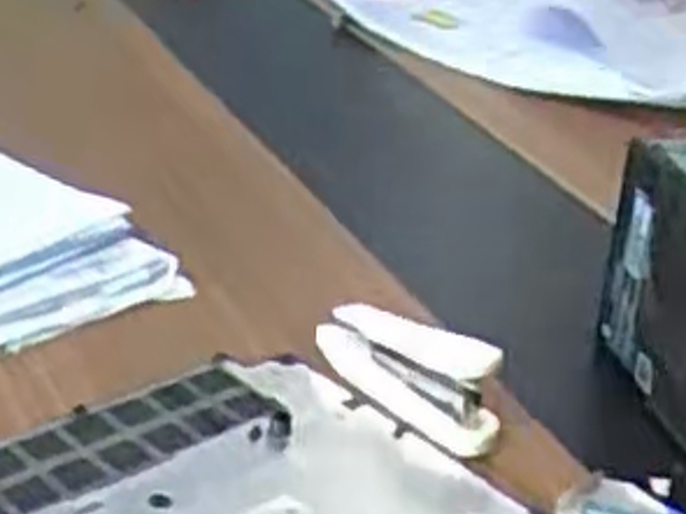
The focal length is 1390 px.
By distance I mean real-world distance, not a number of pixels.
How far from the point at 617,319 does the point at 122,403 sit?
0.22m

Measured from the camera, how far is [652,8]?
3.523 feet

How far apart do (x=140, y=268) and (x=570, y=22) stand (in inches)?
18.83

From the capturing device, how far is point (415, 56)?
1.03m

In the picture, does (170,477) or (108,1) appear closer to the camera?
(170,477)

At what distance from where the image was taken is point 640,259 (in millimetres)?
592

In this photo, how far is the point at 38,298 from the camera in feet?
2.04

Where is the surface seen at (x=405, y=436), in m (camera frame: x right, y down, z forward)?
(0.025, 0.071, 0.553)

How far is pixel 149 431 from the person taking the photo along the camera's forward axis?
1.765ft

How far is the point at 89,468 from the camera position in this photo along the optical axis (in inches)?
20.31

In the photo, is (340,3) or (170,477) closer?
(170,477)

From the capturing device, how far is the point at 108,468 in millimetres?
518

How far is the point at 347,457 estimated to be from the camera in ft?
1.78

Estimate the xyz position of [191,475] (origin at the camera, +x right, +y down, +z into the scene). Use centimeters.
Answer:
(-5.6, 8.1, 51.7)

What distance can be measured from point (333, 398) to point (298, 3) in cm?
58.7

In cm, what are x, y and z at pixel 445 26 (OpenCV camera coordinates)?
(7.8, -17.7, 106.1)

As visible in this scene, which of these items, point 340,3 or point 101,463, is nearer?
point 101,463

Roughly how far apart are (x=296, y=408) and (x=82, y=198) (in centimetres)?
17.9

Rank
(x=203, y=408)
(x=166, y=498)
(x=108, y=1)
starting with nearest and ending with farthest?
(x=166, y=498) → (x=203, y=408) → (x=108, y=1)

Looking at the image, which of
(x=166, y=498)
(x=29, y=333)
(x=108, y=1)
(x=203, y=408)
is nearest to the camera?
(x=166, y=498)

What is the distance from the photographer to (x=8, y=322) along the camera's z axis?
2.016 feet

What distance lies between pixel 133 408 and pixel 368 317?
0.10 m

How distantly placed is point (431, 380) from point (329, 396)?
47mm
